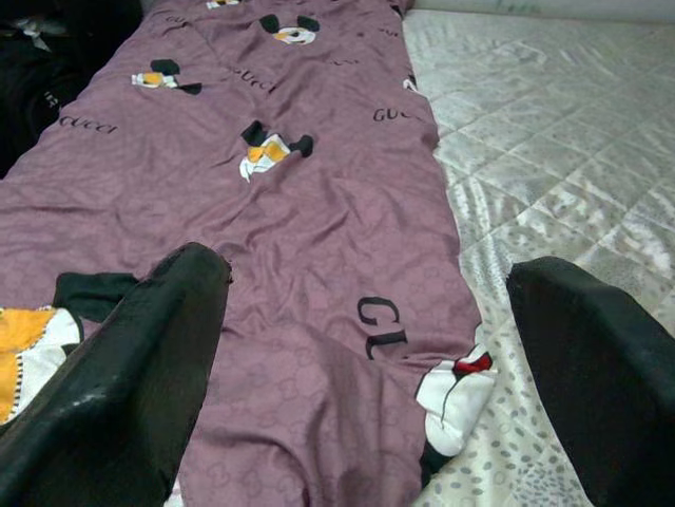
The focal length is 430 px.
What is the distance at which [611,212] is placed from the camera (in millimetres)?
594

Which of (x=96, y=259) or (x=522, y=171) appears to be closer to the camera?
(x=96, y=259)

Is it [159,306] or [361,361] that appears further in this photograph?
[361,361]

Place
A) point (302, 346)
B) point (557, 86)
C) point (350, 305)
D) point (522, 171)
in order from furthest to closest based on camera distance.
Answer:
point (557, 86), point (522, 171), point (350, 305), point (302, 346)

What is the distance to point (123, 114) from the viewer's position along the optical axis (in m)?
0.70

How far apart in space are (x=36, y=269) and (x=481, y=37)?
105.9 cm

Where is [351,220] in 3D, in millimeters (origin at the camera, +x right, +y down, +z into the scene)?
(16, -35, 516)

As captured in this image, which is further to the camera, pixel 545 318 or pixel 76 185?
pixel 76 185

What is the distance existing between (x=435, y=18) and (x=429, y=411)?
110.2 centimetres

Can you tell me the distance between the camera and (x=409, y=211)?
52.3cm

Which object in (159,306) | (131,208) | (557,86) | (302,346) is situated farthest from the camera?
(557,86)

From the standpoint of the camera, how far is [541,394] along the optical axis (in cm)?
8.9

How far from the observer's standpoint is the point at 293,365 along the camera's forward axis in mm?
297

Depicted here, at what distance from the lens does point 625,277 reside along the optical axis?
1.668 ft

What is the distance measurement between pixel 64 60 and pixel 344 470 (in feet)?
3.67

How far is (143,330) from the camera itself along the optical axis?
6.4cm

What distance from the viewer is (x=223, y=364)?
0.977 ft

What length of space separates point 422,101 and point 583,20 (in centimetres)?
79.5

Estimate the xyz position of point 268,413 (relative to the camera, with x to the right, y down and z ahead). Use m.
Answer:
(-0.045, 0.105, 0.274)

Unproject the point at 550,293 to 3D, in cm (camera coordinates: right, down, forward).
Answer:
(4.2, 0.9, 8.5)

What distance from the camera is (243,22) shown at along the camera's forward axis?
3.100ft

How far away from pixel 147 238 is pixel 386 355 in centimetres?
31.3

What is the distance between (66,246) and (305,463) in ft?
1.31
